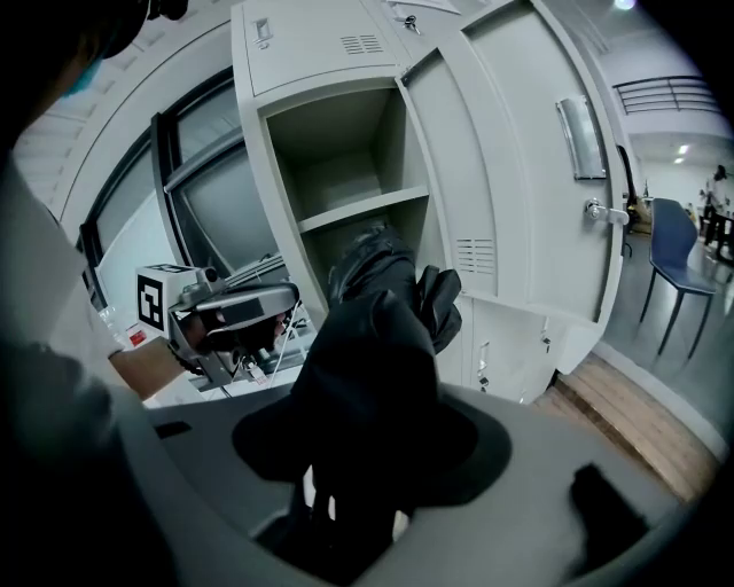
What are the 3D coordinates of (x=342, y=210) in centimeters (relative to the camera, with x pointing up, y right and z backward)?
(15.2, -4.8, -30.1)

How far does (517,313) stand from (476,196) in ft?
1.144

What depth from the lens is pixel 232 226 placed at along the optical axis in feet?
3.134

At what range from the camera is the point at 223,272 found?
1.085 meters

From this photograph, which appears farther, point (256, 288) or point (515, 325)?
point (515, 325)

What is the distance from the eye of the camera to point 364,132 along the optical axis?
40.7 centimetres

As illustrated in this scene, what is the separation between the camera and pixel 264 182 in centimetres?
21.6

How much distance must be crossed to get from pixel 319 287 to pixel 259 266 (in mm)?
842

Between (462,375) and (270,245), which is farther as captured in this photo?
(270,245)

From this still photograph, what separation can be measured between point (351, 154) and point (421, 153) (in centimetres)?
42.2

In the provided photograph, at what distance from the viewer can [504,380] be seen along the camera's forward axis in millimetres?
471

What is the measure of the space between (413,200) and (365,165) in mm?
342

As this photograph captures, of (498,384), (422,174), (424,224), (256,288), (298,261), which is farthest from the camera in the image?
(498,384)

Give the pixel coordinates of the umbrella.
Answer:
(368, 343)

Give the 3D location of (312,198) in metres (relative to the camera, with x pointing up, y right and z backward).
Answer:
(0.359, -0.214, -0.599)

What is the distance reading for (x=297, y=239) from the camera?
263 millimetres

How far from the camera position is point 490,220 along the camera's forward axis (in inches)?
8.31

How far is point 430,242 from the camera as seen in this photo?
389 mm
